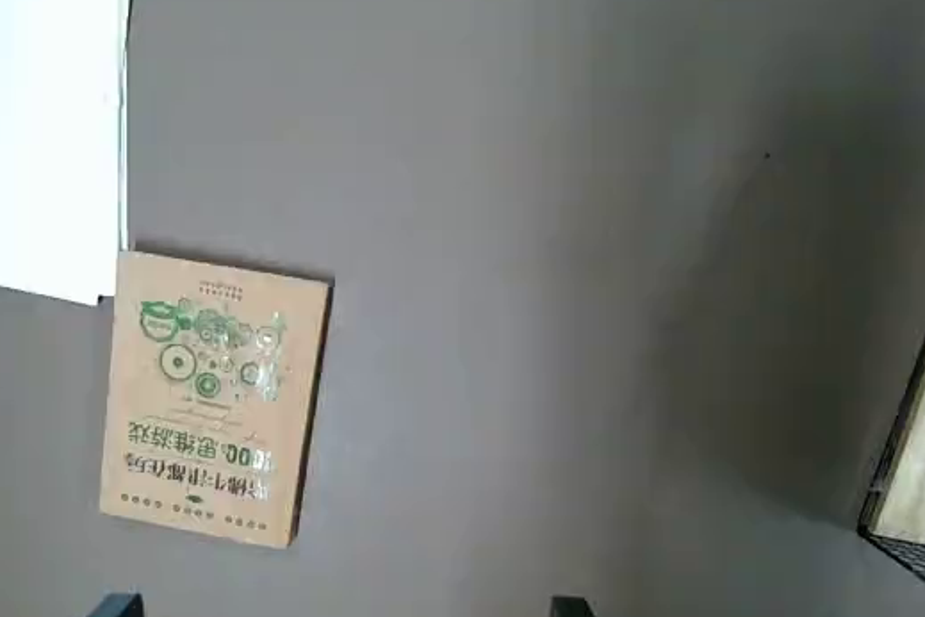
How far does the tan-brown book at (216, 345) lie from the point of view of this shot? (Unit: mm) 567 millimetres
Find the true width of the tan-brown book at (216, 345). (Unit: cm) 17.4 centimetres
